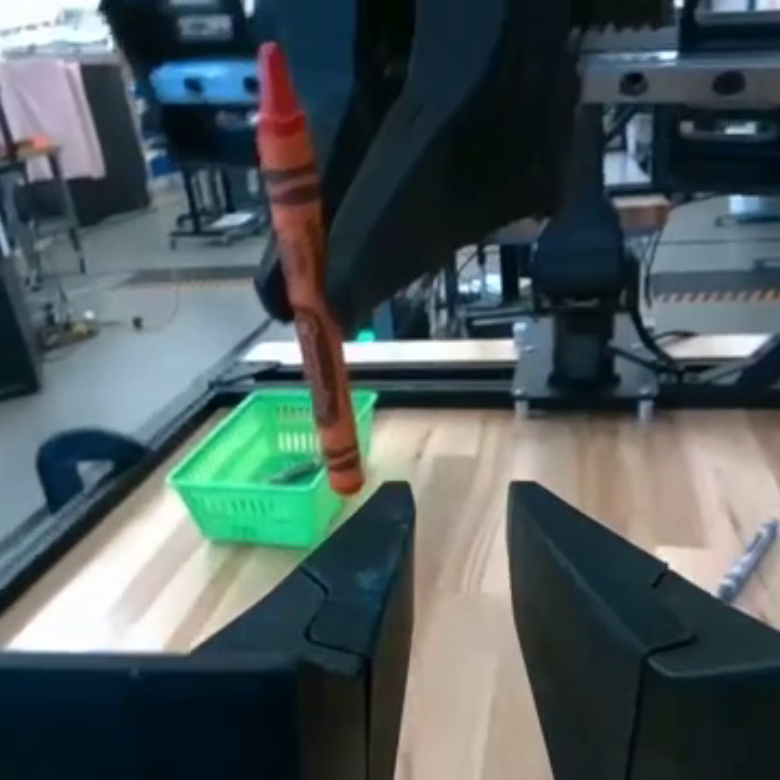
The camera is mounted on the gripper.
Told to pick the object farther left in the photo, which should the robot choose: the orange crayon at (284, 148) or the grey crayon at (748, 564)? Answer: the orange crayon
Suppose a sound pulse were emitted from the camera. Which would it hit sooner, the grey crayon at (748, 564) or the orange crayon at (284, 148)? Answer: the orange crayon
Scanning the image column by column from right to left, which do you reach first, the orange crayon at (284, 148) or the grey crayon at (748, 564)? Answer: the grey crayon
